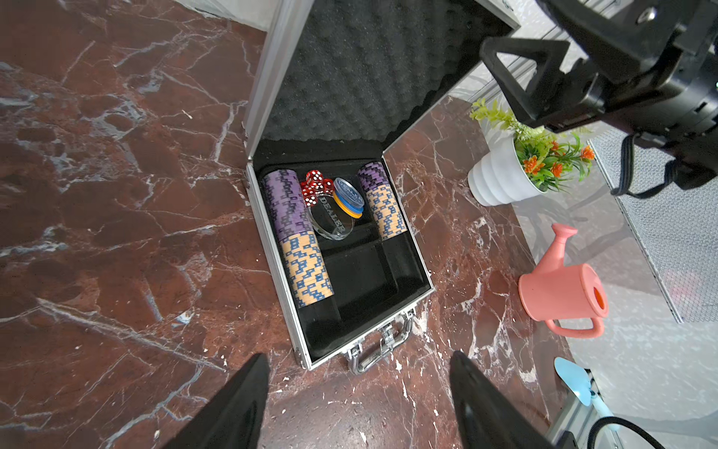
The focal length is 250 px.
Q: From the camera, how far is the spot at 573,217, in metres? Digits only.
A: 0.623
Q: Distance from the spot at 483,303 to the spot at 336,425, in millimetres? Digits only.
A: 336
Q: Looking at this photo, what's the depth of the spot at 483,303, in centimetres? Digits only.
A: 47.0
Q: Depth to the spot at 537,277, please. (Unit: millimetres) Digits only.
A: 534
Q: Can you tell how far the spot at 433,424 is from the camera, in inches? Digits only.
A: 13.0
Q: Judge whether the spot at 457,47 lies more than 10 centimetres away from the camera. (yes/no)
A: Yes
